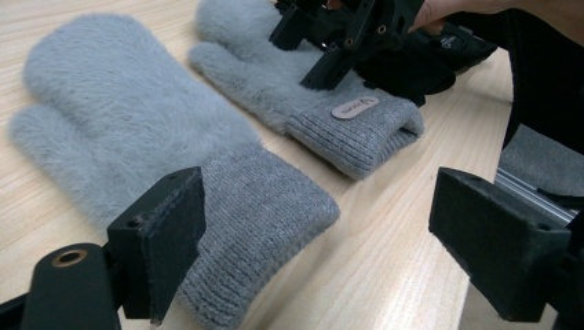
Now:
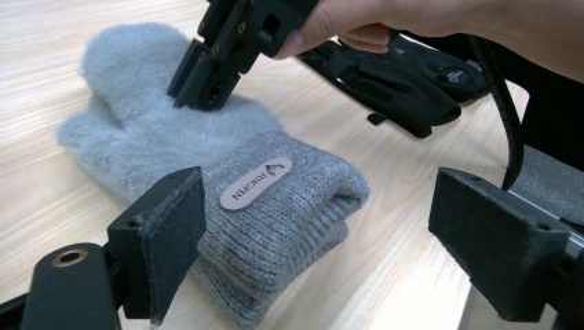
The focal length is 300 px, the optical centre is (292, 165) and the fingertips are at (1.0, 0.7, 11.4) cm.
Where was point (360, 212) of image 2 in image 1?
[351, 190]
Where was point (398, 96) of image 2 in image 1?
[389, 64]
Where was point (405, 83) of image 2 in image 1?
[398, 50]
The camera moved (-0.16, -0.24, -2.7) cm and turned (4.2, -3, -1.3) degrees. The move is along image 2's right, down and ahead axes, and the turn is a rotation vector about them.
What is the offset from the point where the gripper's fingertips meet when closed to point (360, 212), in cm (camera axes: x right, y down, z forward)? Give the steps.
Same point in image 1: (351, 190)
Lens distortion: small
With the camera's turn undone = (351, 190) rotated by (-4.2, 3, 1.3) degrees = (367, 214)
Disparity in x = 367 - 360 = 7 px, too small to triangulate
Depth by eye: about 21.4 cm
Right of the camera = (x - centre x) * depth / focal length = (360 - 292) * 21.4 / 300 = 4.9 cm
Down from the camera = (y - centre y) * depth / focal length = (212 - 165) * 21.4 / 300 = 3.4 cm
Offset = (right, down, depth) - fingertips = (4.9, 3.4, 21.4) - (1.0, 0.7, 11.4) = (3.9, 2.7, 10.0) cm
Would the fingertips close on that exact spot? no
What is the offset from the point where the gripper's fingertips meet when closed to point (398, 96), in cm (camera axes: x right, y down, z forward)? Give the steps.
Same point in image 1: (389, 64)
Lens distortion: small
With the camera's turn undone = (389, 64) rotated by (-4.2, 3, 1.3) degrees = (406, 89)
Disparity in x = 406 - 398 = 8 px, too small to triangulate
Depth by eye: about 31.3 cm
Right of the camera = (x - centre x) * depth / focal length = (398 - 292) * 31.3 / 300 = 11.1 cm
Down from the camera = (y - centre y) * depth / focal length = (96 - 165) * 31.3 / 300 = -7.2 cm
Offset = (right, down, depth) - fingertips = (11.1, -7.2, 31.3) - (1.0, 0.7, 11.4) = (10.1, -7.9, 19.9) cm
Would the fingertips close on that exact spot? no
